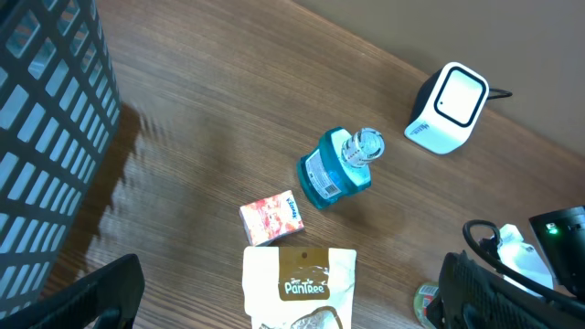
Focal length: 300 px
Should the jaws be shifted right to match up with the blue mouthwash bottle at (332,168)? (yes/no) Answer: Yes
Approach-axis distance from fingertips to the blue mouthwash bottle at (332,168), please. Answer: Still 217 millimeters.
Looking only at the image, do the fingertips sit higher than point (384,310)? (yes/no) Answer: Yes.
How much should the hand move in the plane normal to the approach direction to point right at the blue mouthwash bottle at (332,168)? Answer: The gripper should go 43 millimeters to the right and 73 millimeters down.
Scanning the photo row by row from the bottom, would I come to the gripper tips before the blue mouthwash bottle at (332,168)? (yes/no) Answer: Yes.
